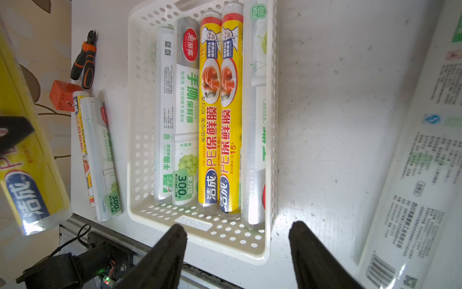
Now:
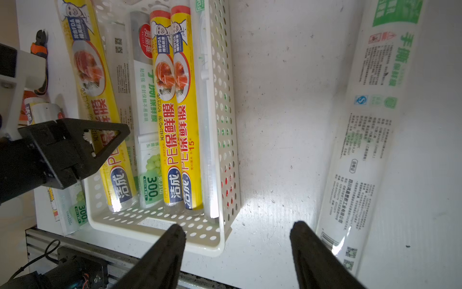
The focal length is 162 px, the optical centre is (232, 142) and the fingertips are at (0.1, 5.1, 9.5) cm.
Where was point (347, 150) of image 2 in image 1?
[411, 170]
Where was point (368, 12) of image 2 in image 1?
[445, 27]
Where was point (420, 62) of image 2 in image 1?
out of view
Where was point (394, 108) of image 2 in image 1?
out of view
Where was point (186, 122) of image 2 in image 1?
[230, 126]
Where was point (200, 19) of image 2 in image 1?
[255, 26]
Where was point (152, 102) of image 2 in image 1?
[188, 104]
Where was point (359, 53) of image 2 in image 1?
[430, 70]
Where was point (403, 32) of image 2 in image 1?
out of view
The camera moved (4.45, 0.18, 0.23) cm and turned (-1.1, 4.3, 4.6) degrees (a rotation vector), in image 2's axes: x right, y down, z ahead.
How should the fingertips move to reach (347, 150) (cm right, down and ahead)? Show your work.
Match in image 1: (411, 170)
Lens distortion: small
With the camera's turn undone = (411, 170) rotated by (1.1, -4.3, -4.6) degrees = (387, 152)
Disparity in x = 387 - 347 = 40 px
Pixels from centre = 387 - 232 = 155 px
Depth = (focal length × move right - pixels from centre × move ahead) / disparity = (162 × 4.45 - 155 × 0.23) / 40 = (720.9 - 35.65) / 40 = 685.25 / 40 = 17.1 cm
Right of the camera ≈ 12.2 cm
Down from the camera ≈ 0.7 cm
From the fingertips = (right, down, depth) - fingertips = (12.2, 0.7, 17.1) - (0.1, 5.1, 9.5) = (12.1, -4.4, 7.6) cm
If I closed now, would that point be between the fingertips? no
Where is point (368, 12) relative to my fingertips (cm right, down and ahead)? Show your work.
Match in image 1: (445, 27)
Lens distortion: small
With the camera's turn undone = (445, 27) rotated by (1.1, -4.3, -4.6) degrees = (408, 17)
Disparity in x = 408 - 368 = 40 px
Pixels from centre = 408 - 232 = 176 px
Depth = (focal length × move right - pixels from centre × move ahead) / disparity = (162 × 4.45 - 176 × 0.23) / 40 = (720.9 - 40.48) / 40 = 680.42 / 40 = 17.0 cm
Right of the camera ≈ 14.4 cm
Down from the camera ≈ -12.8 cm
From the fingertips = (right, down, depth) - fingertips = (14.4, -12.8, 17.0) - (0.1, 5.1, 9.5) = (14.3, -17.9, 7.5) cm
If I closed now, would that point be between the fingertips? no
